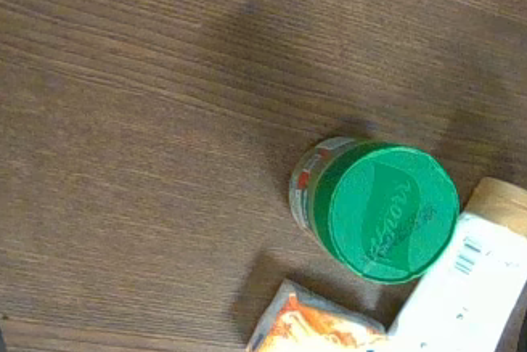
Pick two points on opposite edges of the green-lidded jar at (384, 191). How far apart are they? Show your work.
Physical span ≈ 6.2 cm
Edges: (331, 251), (420, 152)
Span in the image = √((420 − 331)² + (251 − 152)²) = 133 px
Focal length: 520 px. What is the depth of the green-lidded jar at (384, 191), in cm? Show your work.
Depth = focal length × physical span / span in the image = 520 × 6.2 / 133 = 24.2 cm
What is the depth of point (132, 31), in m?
0.298
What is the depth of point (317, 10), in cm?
31.7
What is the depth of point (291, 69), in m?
0.316
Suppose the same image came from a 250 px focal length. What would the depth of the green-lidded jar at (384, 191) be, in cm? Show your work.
Depth = focal length × physical span / span in the image = 250 × 6.2 / 133 = 11.7 cm
